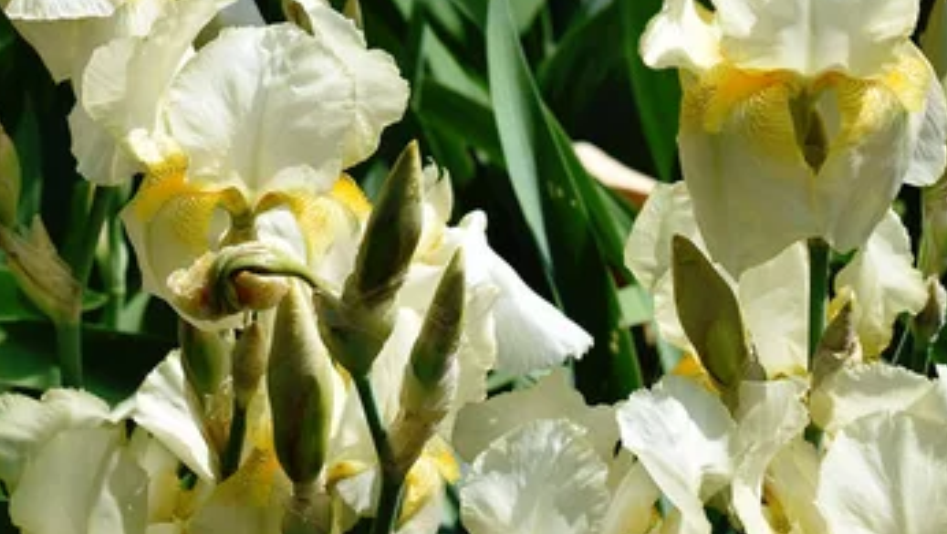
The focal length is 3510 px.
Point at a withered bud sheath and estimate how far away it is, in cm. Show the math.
Pixel: (379, 267)
Opposite edges: (346, 368), (417, 146)
Size in pixels = √((417 - 346)² + (368 - 146)²) = 233 px
True size ≈ 5.5 cm
Depth = focal length × true size / size in pixels = 3510 × 5.5 / 233 = 82.9 cm
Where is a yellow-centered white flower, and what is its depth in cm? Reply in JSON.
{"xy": [806, 31], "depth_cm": 87.0}
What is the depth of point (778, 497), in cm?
86.7
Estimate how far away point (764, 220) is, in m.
0.875
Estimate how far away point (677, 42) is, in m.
0.891
